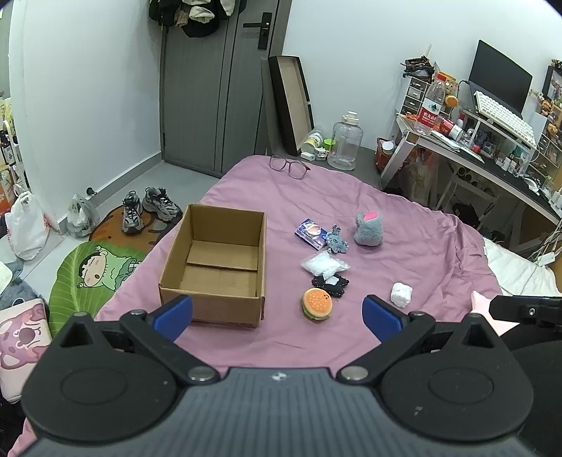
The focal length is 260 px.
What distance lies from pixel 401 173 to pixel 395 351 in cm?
130.0

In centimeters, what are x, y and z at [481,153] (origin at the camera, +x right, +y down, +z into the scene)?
(90.9, -35.8, 86.4)

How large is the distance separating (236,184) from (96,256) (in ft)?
2.619

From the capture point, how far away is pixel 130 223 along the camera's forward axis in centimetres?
109.3

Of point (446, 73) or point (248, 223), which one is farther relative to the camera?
point (446, 73)

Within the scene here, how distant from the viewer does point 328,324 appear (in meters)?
0.434

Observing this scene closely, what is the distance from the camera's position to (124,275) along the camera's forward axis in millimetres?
947

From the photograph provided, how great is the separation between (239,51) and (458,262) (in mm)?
1364

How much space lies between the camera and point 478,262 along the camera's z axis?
61.7cm

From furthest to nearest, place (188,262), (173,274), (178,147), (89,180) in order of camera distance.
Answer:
(178,147)
(89,180)
(188,262)
(173,274)

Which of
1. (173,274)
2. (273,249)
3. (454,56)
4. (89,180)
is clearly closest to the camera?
(173,274)

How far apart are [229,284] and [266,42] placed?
1.201m

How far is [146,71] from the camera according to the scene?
3.914ft

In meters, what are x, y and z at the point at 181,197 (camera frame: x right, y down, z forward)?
(-0.561, -0.214, 1.436)

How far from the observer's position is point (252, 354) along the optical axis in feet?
1.251

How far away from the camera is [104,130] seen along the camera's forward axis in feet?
3.650

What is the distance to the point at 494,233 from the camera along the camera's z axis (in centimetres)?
101.6

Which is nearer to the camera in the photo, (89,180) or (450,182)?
(450,182)

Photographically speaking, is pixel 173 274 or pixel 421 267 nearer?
pixel 173 274

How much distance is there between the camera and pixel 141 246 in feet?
3.562

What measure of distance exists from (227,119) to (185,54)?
50.4cm

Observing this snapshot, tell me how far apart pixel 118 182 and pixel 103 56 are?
76.6 cm

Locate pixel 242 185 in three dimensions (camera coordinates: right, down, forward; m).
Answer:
(-0.101, -0.137, 0.721)
